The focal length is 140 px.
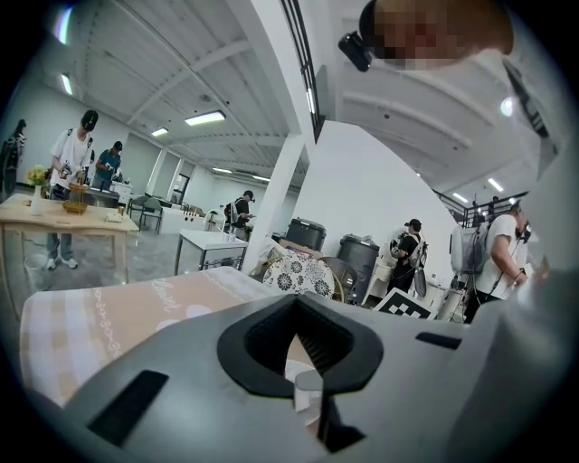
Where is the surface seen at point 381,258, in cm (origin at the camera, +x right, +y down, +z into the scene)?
(166.2, 53.0, 223.2)

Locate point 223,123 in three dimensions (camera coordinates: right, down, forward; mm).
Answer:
(-1451, -2259, 2279)

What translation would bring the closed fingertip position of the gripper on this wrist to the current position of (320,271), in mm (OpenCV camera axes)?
(161, 191, 651)

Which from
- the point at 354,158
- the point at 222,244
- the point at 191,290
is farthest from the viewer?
the point at 354,158

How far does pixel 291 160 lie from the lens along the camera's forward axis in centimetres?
188.0

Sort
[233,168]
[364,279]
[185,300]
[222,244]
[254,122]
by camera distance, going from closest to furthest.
1. [185,300]
2. [222,244]
3. [364,279]
4. [254,122]
5. [233,168]

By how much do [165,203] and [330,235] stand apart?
5461 millimetres

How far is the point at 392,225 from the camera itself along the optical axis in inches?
89.91

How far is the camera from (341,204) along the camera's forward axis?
98.60 inches

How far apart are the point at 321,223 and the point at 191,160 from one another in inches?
202.38

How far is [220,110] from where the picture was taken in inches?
61.43

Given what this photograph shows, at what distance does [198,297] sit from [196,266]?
7.679ft

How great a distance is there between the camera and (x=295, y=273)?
767mm

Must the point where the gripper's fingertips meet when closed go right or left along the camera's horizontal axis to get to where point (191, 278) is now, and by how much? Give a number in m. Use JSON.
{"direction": "left", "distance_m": 0.299}

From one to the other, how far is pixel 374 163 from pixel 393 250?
1772 mm

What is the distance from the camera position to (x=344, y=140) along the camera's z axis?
2.58 meters

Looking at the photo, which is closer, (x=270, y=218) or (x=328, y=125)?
(x=270, y=218)

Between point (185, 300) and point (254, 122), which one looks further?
point (254, 122)

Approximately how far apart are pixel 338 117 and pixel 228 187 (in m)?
4.92

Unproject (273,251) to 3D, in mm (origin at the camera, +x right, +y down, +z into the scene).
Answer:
(-139, 175, 1053)

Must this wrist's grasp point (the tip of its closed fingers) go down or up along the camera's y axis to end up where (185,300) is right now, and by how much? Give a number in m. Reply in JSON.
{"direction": "down", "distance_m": 0.110}

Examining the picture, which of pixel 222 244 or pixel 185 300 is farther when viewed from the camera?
pixel 222 244

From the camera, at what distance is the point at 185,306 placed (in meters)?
0.23

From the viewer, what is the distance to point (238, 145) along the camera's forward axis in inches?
122.89

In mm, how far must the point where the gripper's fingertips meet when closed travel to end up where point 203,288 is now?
340

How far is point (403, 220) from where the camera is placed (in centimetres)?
224.0

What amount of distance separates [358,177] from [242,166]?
146.38 inches
